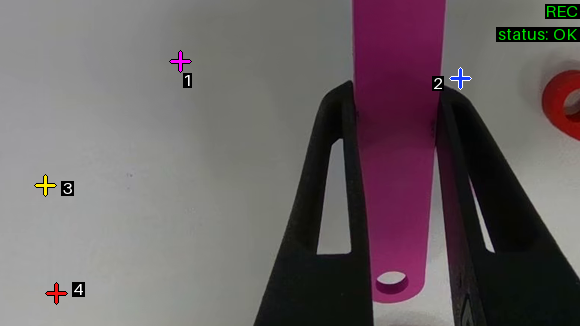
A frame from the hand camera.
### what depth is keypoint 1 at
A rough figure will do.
15 cm

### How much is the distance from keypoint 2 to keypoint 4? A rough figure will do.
15 cm

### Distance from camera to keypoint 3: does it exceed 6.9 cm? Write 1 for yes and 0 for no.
1

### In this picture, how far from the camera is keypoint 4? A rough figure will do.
18 cm

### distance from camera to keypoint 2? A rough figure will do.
14 cm

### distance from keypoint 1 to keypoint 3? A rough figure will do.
6 cm

